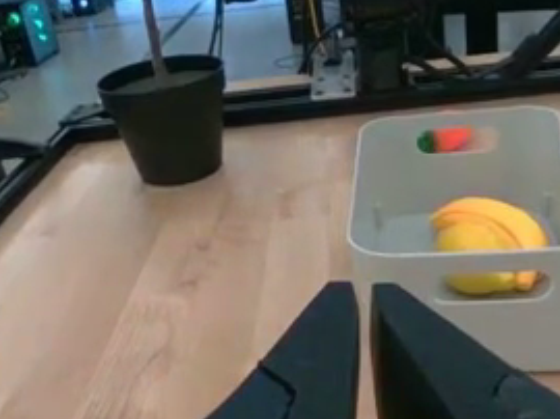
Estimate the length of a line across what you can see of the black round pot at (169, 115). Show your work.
Real span ≈ 9.4 cm
Edge pixels: (118, 130), (220, 112)
Apparent span = √((220 − 118)² + (130 − 112)²) = 104 px
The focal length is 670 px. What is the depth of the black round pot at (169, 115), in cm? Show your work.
Depth = focal length × real span ÷ apparent span = 670 × 9.4 ÷ 104 = 60.6 cm
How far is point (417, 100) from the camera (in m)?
0.733
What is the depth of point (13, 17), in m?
4.397
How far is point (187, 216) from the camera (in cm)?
57.2
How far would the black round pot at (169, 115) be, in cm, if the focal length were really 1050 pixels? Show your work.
Depth = focal length × real span ÷ apparent span = 1050 × 9.4 ÷ 104 = 94.9 cm
